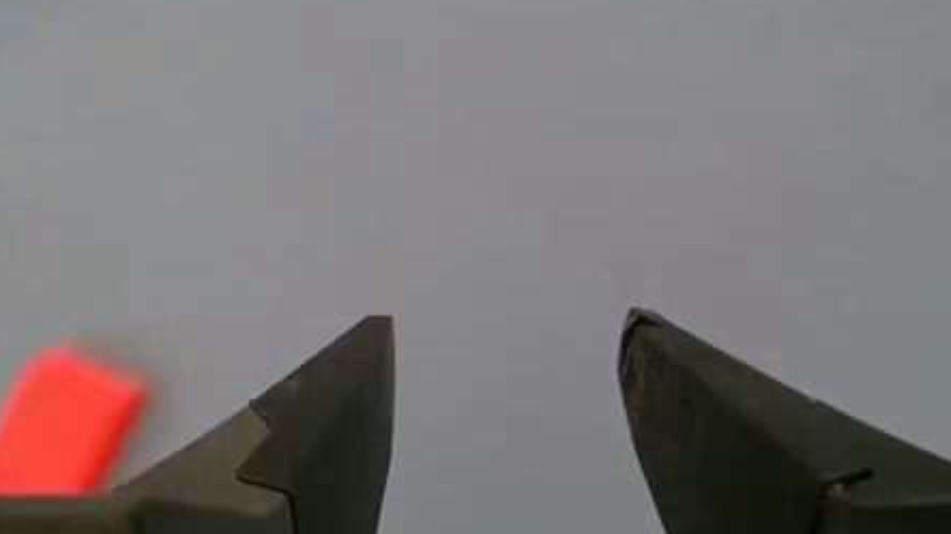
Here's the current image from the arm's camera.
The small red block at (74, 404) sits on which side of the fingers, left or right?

Left, I think.

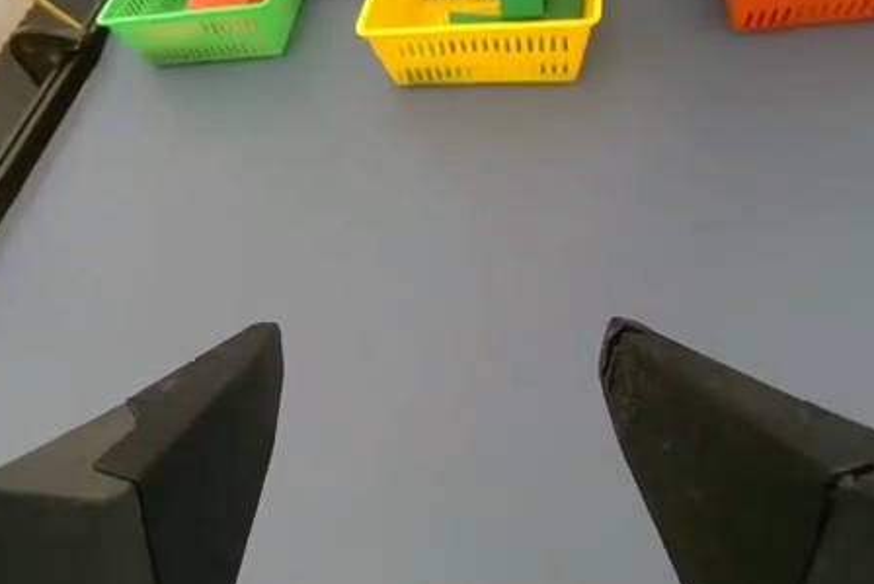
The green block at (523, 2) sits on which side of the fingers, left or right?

Right, I think.

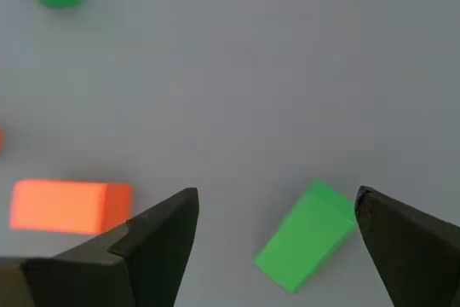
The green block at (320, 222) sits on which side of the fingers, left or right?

Right, I think.

